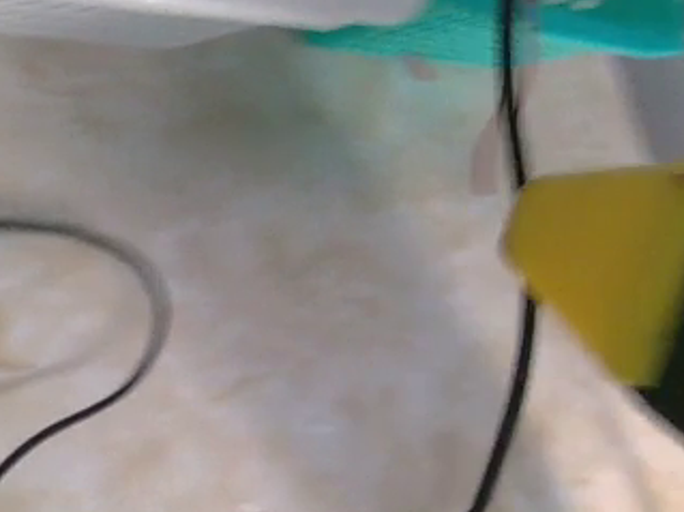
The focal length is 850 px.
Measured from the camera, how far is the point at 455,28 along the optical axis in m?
0.40

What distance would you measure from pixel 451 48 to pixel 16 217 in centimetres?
25.5

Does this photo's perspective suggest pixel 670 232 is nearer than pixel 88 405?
Yes

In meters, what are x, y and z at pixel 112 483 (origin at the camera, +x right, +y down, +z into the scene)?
(-0.078, 0.078, 0.279)

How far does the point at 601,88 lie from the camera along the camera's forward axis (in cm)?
68.5

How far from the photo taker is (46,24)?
0.28 metres

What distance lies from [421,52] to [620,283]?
343 millimetres

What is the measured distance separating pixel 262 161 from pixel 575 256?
0.25 metres

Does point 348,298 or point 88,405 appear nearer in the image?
point 88,405

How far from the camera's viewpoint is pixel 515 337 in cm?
49.2

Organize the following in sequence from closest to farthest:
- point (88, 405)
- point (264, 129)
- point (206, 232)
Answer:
point (88, 405), point (206, 232), point (264, 129)

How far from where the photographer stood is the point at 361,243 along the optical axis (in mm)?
415

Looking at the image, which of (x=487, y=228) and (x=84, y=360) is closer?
(x=84, y=360)

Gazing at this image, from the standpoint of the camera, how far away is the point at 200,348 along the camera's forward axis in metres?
0.32

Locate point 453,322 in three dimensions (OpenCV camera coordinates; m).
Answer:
(0.056, 0.035, 0.453)

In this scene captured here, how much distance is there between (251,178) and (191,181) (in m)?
0.04

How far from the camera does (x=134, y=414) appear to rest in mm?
292

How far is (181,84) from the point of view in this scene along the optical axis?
0.35 meters

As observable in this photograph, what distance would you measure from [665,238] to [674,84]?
0.69m

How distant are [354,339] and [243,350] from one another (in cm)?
6.9

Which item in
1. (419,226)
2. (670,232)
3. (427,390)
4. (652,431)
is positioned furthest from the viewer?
(652,431)

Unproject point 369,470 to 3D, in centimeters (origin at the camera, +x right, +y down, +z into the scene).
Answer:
(1.1, 9.4, 37.5)

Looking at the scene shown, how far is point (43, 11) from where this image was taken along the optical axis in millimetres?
257
